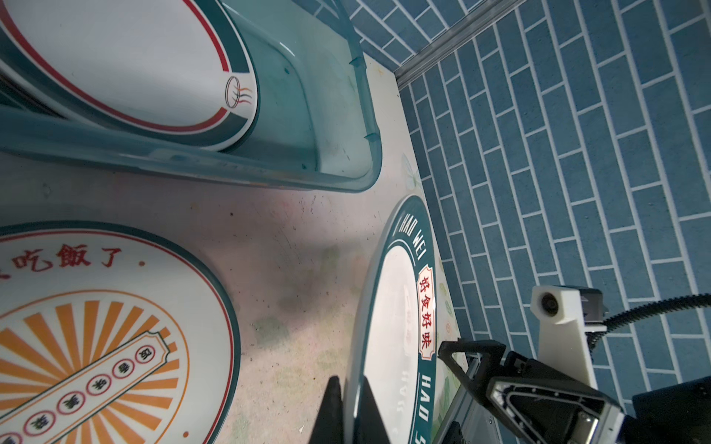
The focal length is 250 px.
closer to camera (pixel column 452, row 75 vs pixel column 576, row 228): pixel column 576, row 228
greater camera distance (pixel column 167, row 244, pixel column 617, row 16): pixel column 617, row 16
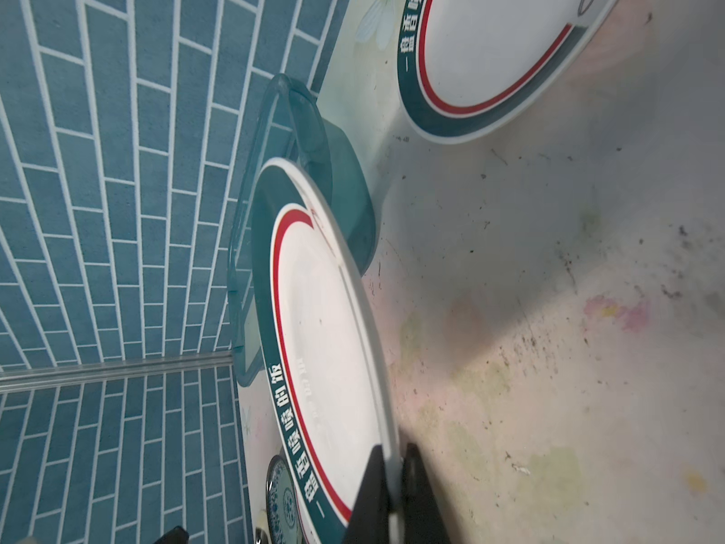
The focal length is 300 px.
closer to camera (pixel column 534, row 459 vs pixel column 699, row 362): pixel column 699, row 362
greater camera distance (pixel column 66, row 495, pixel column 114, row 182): pixel column 66, row 495
